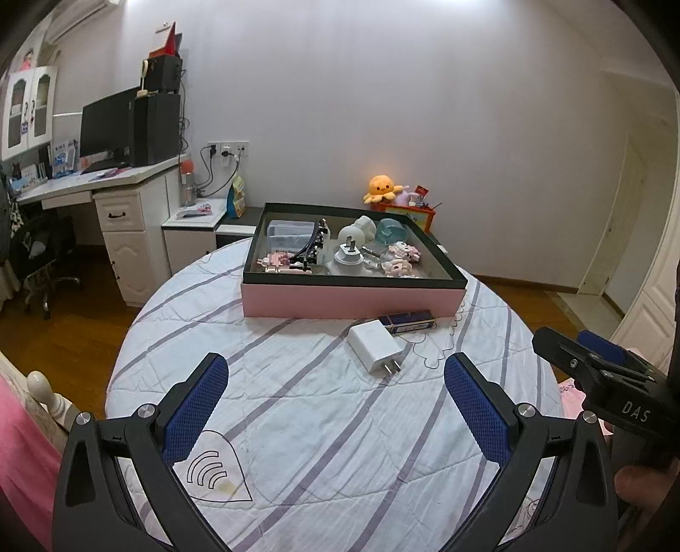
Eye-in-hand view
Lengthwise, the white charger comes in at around 0.064 m.
